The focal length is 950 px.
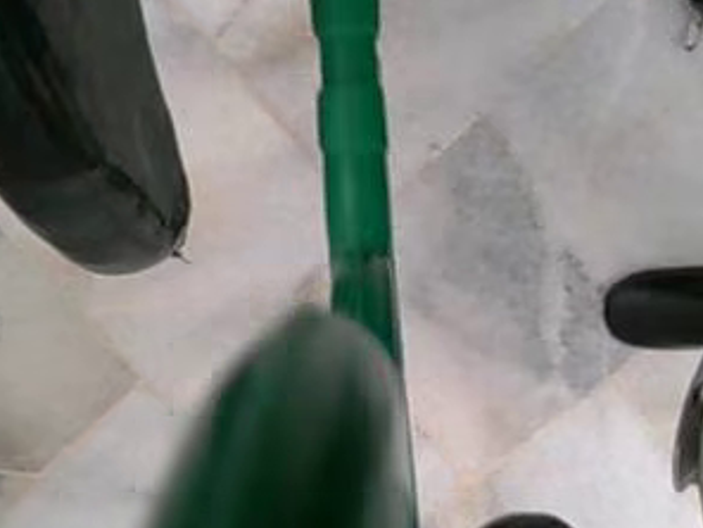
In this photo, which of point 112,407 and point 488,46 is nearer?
point 488,46

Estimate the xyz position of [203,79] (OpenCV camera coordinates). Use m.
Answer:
(-0.121, -0.149, 0.773)

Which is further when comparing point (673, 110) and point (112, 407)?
point (112, 407)

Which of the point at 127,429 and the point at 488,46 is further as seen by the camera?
the point at 127,429

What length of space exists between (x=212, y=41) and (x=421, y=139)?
186mm

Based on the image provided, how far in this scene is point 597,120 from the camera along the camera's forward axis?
2.379 feet

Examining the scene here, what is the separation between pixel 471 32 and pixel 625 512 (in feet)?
1.443

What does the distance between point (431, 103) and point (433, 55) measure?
0.118 ft

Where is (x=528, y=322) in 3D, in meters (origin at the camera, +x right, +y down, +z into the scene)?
(0.147, 0.049, 0.780)

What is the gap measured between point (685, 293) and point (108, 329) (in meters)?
0.496

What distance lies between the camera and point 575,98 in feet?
2.365

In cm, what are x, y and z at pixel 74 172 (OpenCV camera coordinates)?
(-2.2, -0.7, 7.5)

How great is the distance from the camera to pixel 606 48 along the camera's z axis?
71.1 centimetres

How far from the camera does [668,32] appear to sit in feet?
2.311

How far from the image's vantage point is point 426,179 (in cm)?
75.2

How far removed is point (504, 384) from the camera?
2.619 ft

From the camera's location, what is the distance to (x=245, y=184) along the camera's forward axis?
2.580 feet

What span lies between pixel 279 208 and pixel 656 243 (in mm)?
310

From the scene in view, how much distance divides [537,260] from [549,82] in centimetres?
14.3

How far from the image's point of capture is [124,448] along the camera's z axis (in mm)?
877

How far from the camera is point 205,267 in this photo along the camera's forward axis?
81.3cm
